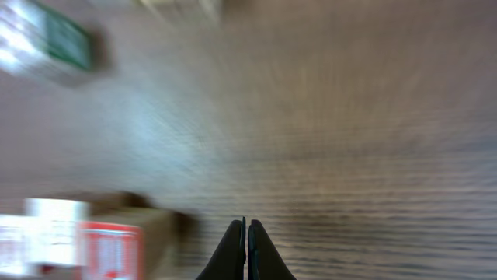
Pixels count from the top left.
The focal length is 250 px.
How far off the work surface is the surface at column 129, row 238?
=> 3.0 cm.
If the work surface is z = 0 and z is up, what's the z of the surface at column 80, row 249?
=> 3.0 cm.
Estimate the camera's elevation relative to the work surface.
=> 11.9 cm.
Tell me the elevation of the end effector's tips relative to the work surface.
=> 2.6 cm.
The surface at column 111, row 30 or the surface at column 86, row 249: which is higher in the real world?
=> The surface at column 86, row 249.
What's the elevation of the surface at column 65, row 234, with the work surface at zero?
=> 3.0 cm.
